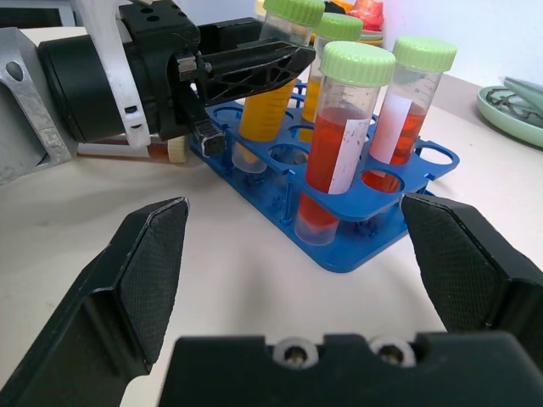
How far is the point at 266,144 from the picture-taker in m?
0.228

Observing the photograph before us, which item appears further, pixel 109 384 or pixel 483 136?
pixel 483 136

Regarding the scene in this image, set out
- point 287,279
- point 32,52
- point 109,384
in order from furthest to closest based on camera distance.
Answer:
point 287,279
point 32,52
point 109,384

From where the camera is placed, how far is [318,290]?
0.188 m

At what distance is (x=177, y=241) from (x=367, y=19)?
0.702 m

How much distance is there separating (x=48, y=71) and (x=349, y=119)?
13.5 centimetres

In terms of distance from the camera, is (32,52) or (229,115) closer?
(32,52)

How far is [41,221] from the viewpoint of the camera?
0.208m

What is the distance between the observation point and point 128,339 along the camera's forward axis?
0.066 m

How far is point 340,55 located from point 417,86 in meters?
0.069

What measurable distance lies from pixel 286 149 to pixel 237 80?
7.3 cm

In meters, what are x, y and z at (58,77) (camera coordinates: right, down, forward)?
(-0.089, -0.053, 0.140)

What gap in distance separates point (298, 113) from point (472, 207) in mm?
209

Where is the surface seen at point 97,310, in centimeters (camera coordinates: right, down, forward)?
(-3.1, 2.0, 6.0)

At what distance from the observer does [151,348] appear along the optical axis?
2.82 inches

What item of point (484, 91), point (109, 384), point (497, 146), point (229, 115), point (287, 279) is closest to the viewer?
point (109, 384)

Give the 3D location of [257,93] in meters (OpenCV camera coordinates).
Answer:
(-0.006, -0.062, 0.191)

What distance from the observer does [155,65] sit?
149mm

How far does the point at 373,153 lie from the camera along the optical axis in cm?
22.7

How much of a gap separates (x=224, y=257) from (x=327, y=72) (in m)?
0.116

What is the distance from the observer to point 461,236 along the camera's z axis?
73mm

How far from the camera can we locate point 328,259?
200mm

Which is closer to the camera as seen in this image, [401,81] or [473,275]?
[473,275]
